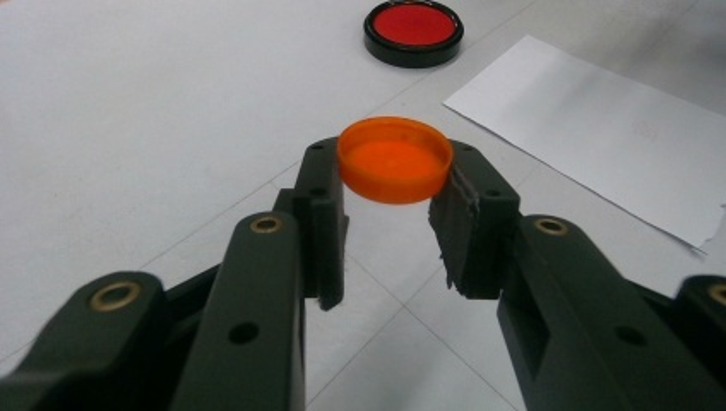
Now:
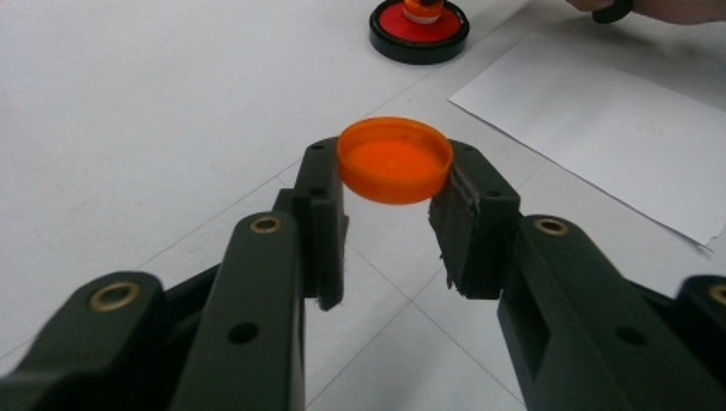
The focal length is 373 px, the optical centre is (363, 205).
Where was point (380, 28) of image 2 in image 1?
[375, 31]
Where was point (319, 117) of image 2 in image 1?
[313, 121]
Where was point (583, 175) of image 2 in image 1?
[577, 178]
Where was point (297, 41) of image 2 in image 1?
[292, 46]
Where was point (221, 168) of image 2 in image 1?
[216, 173]
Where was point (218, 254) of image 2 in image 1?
[213, 257]
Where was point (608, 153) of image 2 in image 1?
[603, 155]
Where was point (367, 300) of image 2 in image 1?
[360, 305]
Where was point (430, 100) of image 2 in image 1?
[425, 103]
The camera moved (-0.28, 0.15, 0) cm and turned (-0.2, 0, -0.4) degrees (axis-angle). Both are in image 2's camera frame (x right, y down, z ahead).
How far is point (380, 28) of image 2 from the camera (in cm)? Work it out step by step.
Same point in image 1: (375, 31)
Lens distortion: small
Corrected for the turn = (375, 31) rotated by (0.2, 0, 0.4) degrees = (376, 30)
Shift in x = 376 - 380 = -4 px, too small to triangulate
Depth by eye ≈ 24.9 cm
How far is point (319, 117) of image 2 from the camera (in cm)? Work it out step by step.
Same point in image 1: (313, 121)
Lens distortion: small
Corrected for the turn = (313, 121) rotated by (0.2, 0, 0.4) degrees = (314, 119)
Shift in x = 314 - 319 = -5 px, too small to triangulate
Depth by eye ≈ 21.7 cm
